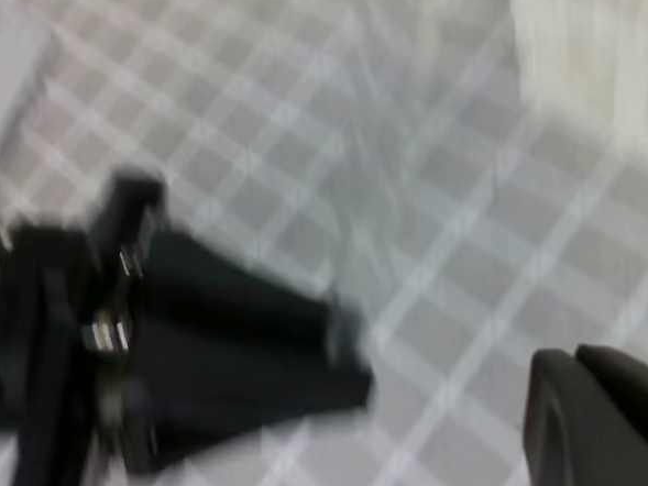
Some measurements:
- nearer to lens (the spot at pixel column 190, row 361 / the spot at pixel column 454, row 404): The spot at pixel column 190, row 361
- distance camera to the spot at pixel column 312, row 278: 38.6 cm
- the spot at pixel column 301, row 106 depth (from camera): 44.3 cm
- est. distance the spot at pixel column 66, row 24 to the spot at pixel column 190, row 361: 47.0 cm
